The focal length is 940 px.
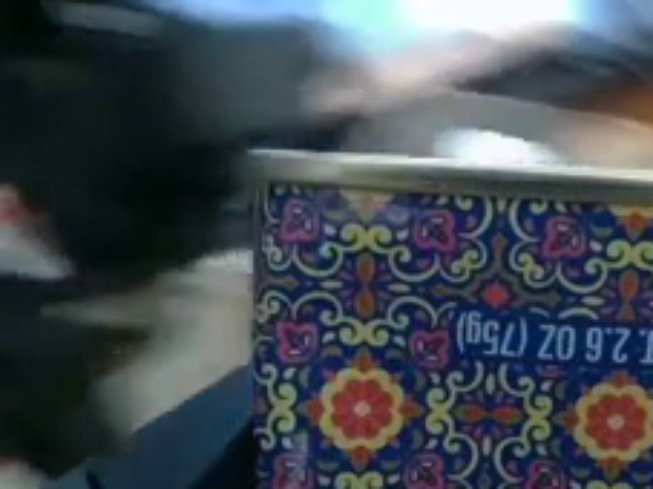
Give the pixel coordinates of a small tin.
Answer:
[602,444]

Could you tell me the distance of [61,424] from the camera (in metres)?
0.246

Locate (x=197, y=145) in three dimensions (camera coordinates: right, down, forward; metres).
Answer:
(-0.031, -0.025, 0.244)

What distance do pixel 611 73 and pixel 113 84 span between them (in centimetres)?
57.2

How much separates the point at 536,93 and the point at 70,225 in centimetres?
54.2

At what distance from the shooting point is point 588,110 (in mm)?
716

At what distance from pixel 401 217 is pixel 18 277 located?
0.197 meters

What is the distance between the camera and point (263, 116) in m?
0.247

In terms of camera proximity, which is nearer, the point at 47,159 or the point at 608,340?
the point at 608,340

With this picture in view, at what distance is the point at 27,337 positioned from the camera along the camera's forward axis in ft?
0.787

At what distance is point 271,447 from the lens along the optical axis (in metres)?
0.082

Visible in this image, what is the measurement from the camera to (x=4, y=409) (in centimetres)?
23.8

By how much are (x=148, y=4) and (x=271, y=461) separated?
191 mm

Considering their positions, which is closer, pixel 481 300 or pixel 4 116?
pixel 481 300

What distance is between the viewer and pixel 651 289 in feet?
0.246

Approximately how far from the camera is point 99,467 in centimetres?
8.0

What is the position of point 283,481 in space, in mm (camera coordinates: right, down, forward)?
(-3, 20, 82)

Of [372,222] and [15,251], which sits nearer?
[372,222]
